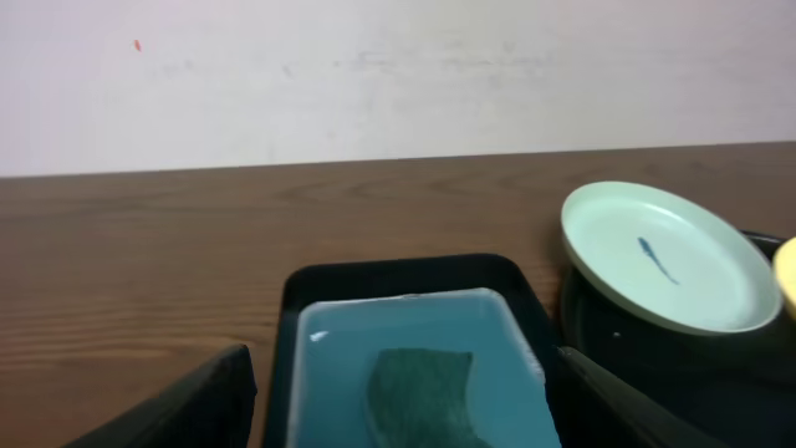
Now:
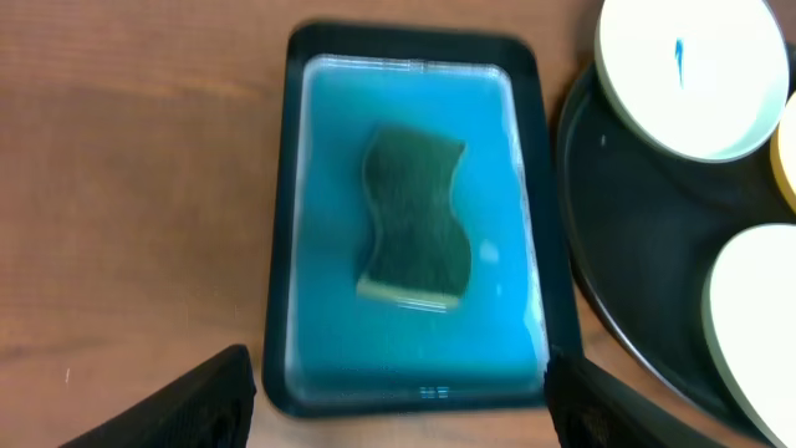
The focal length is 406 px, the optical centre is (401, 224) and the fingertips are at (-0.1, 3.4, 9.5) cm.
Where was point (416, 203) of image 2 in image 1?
[430, 426]
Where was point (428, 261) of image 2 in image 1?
out of view
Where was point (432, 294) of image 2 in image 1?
out of view
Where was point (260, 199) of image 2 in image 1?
out of view
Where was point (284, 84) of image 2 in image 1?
[277, 330]
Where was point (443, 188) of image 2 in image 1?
[459, 404]
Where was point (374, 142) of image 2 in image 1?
[375, 365]
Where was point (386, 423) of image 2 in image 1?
out of view
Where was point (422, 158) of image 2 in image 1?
[428, 373]
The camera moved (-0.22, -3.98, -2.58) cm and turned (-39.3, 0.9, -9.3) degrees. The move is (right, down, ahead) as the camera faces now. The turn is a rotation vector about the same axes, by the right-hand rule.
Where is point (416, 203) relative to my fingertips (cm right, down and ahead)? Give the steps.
Match in image 1: (430, 426)
Lens distortion: small
Without the rotation = (430, 426) rotated by (39.3, -0.9, 9.3) degrees = (413, 134)
Shift in y = 134 − 203 = -69 px
Pixels from centre = 134 − 224 = -90 px
Depth = (focal length × move down − pixels from centre × move ahead) ÷ shift = (406 × (-3.98) − (-90) × (-2.58)) ÷ (-69) = (-1615.88 − 232.2) ÷ (-69) = -1848.08 ÷ (-69) = 26.8 cm
Right of the camera = (x − centre x) × depth ÷ focal length = (416 − 401) × 26.8 ÷ 406 = 1.0 cm
Down from the camera = (y − centre y) × depth ÷ focal length = (203 − 224) × 26.8 ÷ 406 = -1.4 cm
From the fingertips = (right, down, depth) − fingertips = (1.0, -1.4, 26.8) − (-0.1, 3.4, 9.5) = (1.1, -4.8, 17.3) cm
Between the fingers? no
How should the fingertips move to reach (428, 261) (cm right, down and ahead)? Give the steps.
Match in image 1: out of view, so can't triangulate
Depth ≈ 25.8 cm
Right of the camera = (x − centre x) × depth ÷ focal length = (428 − 401) × 25.8 ÷ 406 = 1.7 cm
Down from the camera = (y − centre y) × depth ÷ focal length = (261 − 224) × 25.8 ÷ 406 = 2.4 cm
From the fingertips = (right, down, depth) − fingertips = (1.7, 2.4, 25.8) − (-0.1, 3.4, 9.5) = (1.8, -1.0, 16.3) cm
Between the fingers? no
